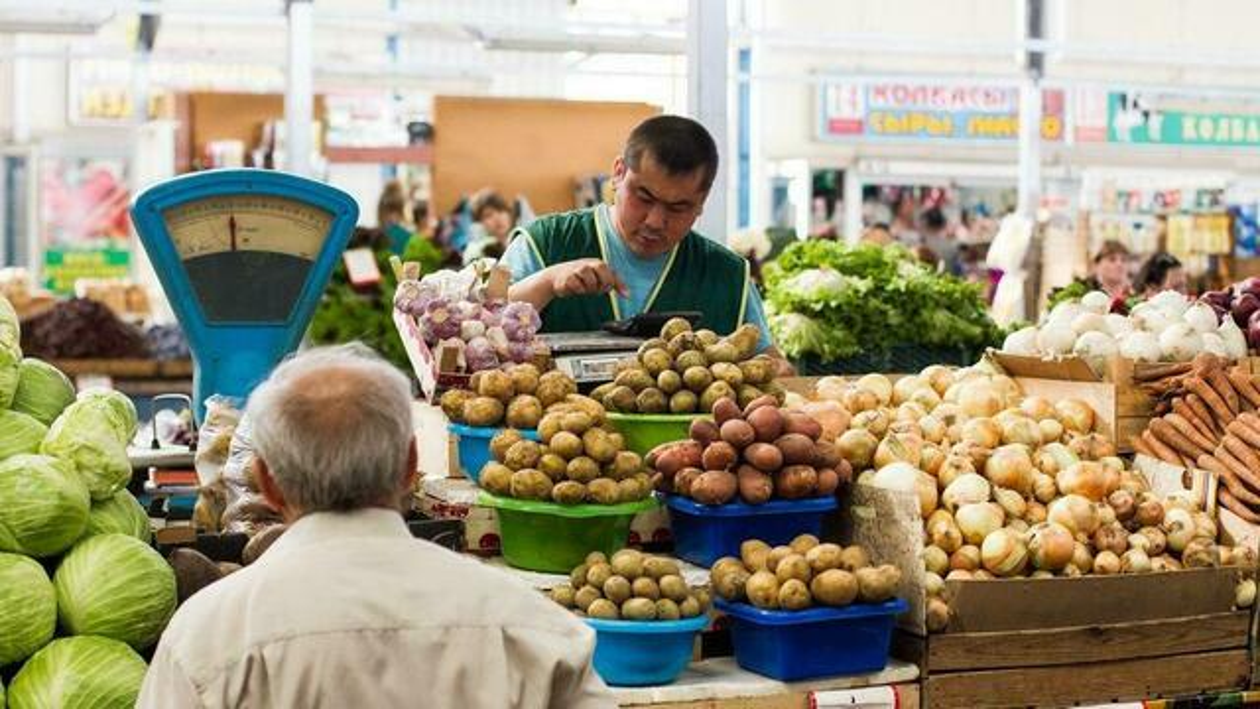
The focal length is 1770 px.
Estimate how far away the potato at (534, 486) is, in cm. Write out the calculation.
Endpoints: (510, 484), (553, 484)
True size: about 8.0 cm
Size in the image = 553 - 510 = 43 px
Distance from the camera = focal length * true size / size in the image = 1770 * 8.0 / 43 = 329.3 cm
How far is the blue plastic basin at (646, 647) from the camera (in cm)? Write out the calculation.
Endpoints: (584, 622), (707, 619)
True size: about 21.9 cm
Size in the image = sqrt((707 - 584)^2 + (622 - 619)^2) = 123 px
Distance from the camera = focal length * true size / size in the image = 1770 * 21.9 / 123 = 315.1 cm
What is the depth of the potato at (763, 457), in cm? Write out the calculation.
Endpoints: (743, 457), (783, 457)
True size: about 7.7 cm
Size in the image = 783 - 743 = 40 px
Distance from the camera = focal length * true size / size in the image = 1770 * 7.7 / 40 = 340.7 cm
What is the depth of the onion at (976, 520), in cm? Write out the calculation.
Endpoints: (953, 518), (1005, 518)
True size: about 10.5 cm
Size in the image = 1005 - 953 = 52 px
Distance from the camera = focal length * true size / size in the image = 1770 * 10.5 / 52 = 357.4 cm
